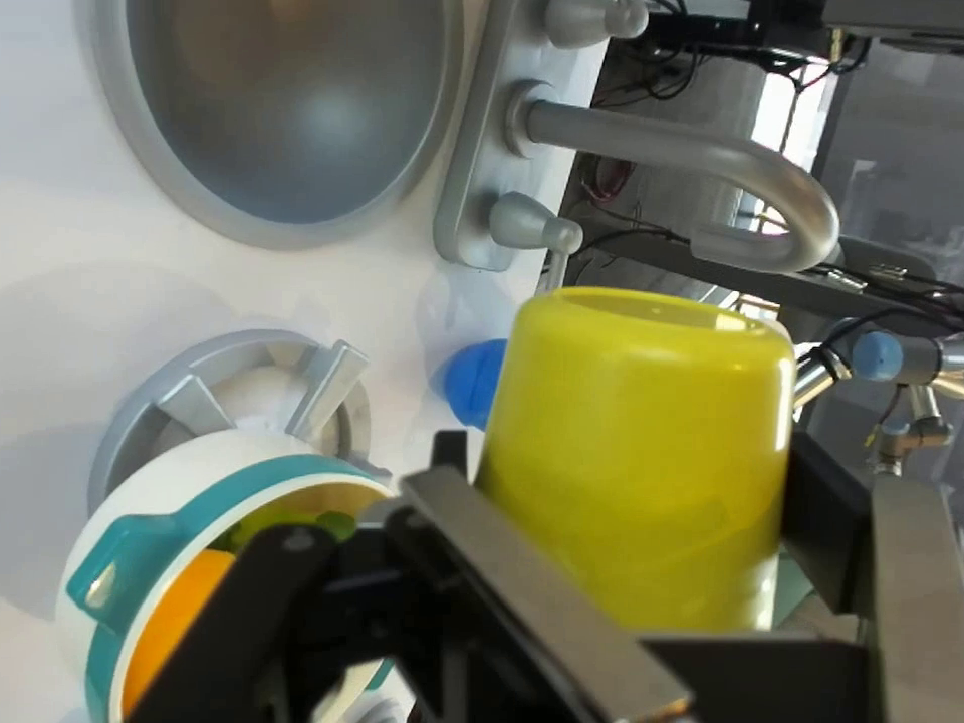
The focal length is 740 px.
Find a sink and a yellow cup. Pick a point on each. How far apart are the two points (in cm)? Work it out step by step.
Sink: pixel (292, 111), depth ≈ 30.2 cm
Yellow cup: pixel (638, 431), depth ≈ 11.9 cm
Gap in the image plane ≈ 15.5 cm
Depth gap = 30.2 − 11.9 = 18.3 cm
Distance = √(gap in the image plane² + depth gap²) = √(15.5² + 18.3²) = 24.0 cm
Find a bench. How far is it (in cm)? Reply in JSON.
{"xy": [11, 192], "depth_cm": 22.9}
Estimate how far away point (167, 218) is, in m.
0.268
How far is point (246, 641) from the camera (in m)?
0.087
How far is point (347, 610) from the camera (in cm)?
10.8
